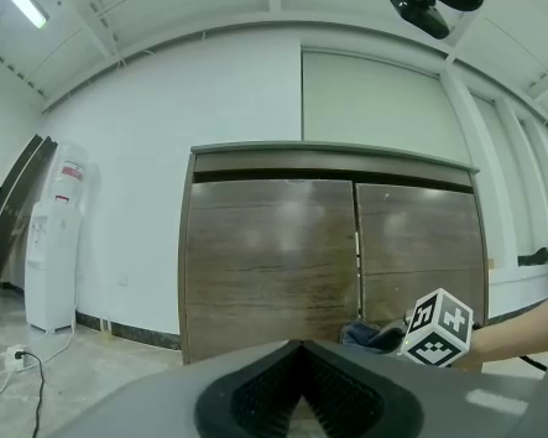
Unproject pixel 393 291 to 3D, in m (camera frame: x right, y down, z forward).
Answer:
(0.245, 0.143, 0.313)

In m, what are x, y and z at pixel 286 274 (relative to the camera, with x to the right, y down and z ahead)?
(0.023, 0.105, 0.344)

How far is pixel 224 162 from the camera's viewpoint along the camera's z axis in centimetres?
41.7

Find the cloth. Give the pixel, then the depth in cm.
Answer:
(366,334), 28.1 cm

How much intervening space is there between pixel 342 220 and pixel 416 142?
1322 millimetres

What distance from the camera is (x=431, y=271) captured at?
31.3 cm

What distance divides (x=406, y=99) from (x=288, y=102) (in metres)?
1.044

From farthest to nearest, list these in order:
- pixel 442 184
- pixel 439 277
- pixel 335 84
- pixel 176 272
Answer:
pixel 335 84
pixel 176 272
pixel 442 184
pixel 439 277

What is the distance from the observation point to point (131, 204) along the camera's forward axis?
1031mm

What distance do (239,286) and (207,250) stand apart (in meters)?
0.098

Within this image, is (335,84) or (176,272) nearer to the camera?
(176,272)

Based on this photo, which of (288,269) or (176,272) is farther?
(176,272)

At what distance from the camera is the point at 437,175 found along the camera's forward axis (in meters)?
0.369

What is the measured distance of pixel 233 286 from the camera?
1.132 ft

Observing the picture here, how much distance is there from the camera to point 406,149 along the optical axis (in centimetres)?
112.3

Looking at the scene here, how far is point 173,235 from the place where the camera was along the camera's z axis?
949mm

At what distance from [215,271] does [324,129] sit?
1206 millimetres

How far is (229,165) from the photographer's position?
1.358 ft

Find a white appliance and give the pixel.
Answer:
[52,243]
